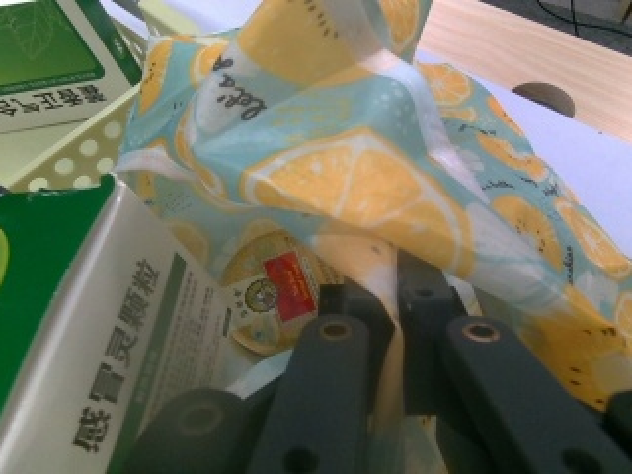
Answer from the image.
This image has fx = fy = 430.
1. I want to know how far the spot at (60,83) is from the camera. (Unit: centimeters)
Approx. 30.9 cm
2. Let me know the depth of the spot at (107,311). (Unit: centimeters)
Approx. 9.9 cm
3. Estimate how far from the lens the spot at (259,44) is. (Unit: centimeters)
Approx. 9.6 cm
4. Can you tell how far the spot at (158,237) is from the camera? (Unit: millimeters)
Approx. 104 mm
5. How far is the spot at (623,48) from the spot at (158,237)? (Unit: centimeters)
Approx. 149.2 cm
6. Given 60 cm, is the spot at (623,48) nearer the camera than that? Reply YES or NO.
NO
